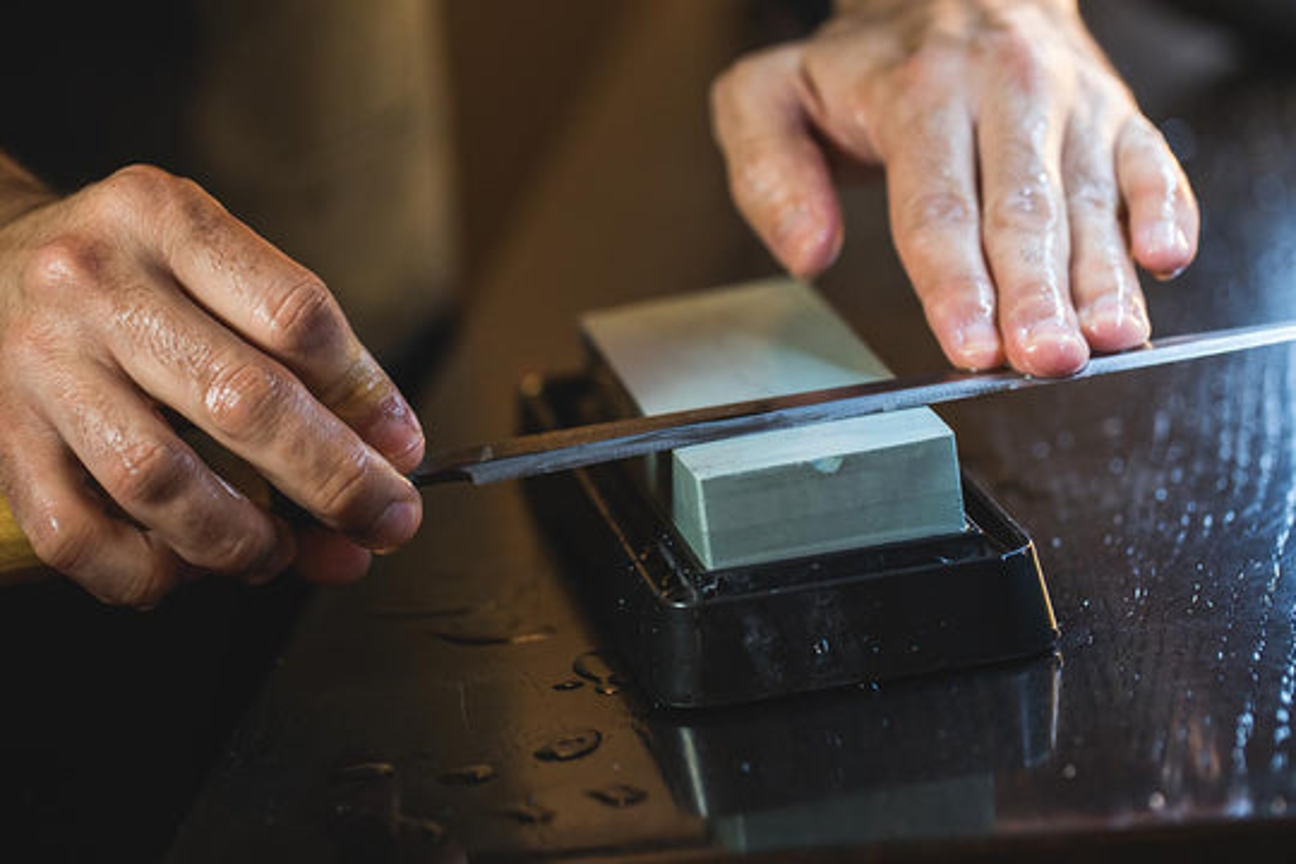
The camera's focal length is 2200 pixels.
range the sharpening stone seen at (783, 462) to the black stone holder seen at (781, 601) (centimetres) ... 3.5
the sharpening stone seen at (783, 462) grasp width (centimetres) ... 6.8
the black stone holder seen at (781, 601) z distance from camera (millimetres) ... 539
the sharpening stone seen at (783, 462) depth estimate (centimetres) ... 54.6
